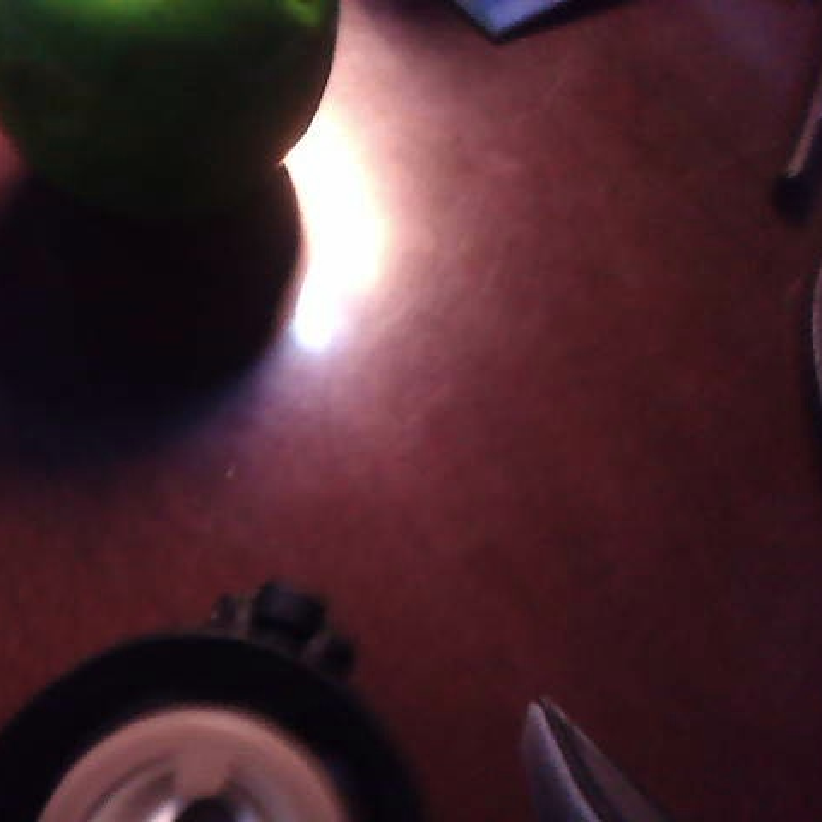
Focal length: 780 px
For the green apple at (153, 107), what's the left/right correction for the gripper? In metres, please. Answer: Just about 0.020 m left.
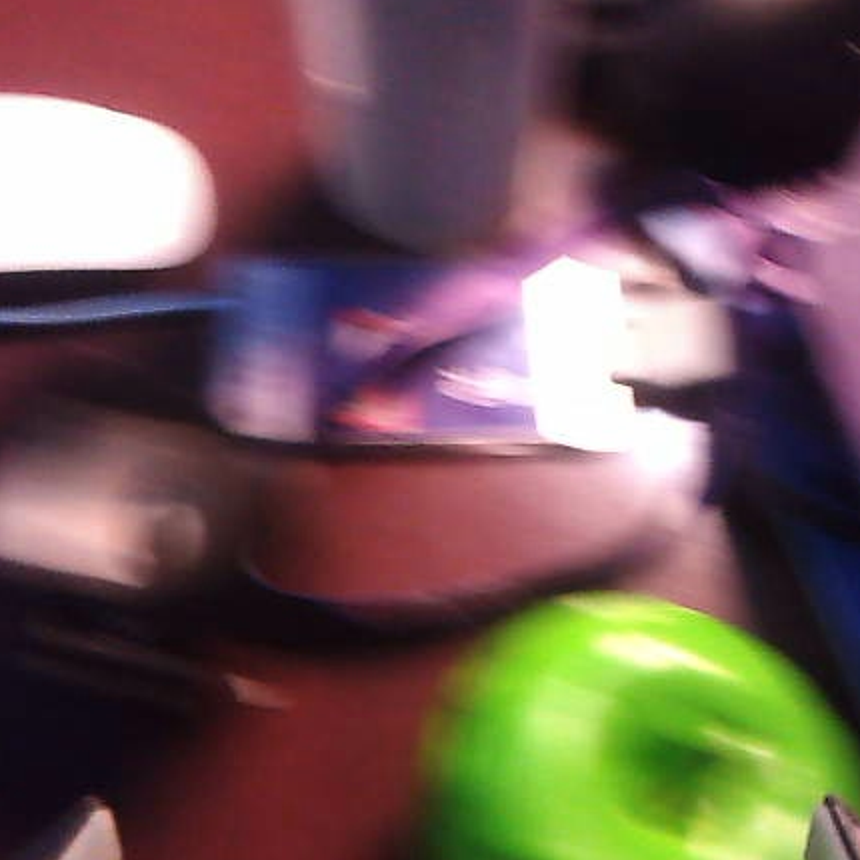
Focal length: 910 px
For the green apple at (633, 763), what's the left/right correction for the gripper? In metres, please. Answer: Just about 0.022 m right.
